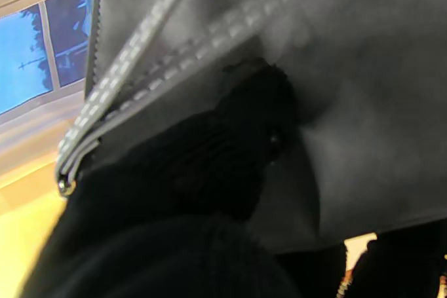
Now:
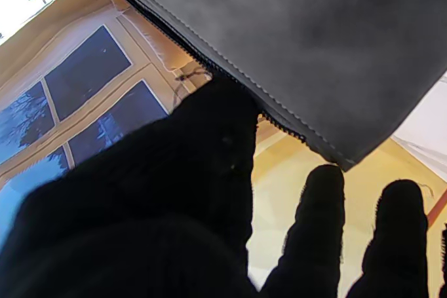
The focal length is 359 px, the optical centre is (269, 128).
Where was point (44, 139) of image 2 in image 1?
out of view
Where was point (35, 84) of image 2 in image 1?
out of view
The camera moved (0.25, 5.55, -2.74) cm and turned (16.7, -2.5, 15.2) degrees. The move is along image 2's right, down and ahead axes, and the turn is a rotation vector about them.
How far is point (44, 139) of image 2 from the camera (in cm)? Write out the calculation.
Same point in image 1: out of view, so can't triangulate
Depth by eye ≈ 85.5 cm
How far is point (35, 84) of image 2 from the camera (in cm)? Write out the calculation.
Same point in image 1: out of view, so can't triangulate
Depth by eye ≈ 100.7 cm
